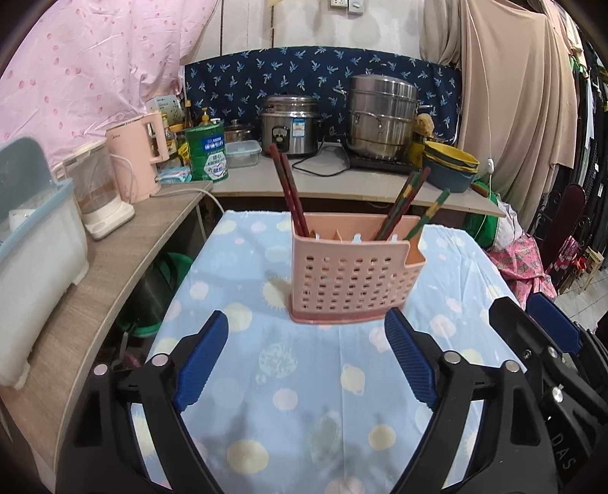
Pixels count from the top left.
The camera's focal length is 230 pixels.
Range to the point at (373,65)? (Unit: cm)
83.5cm

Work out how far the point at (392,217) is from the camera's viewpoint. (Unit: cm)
29.5cm

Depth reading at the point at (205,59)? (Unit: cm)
82.4cm

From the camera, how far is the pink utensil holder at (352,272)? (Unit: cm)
27.4cm

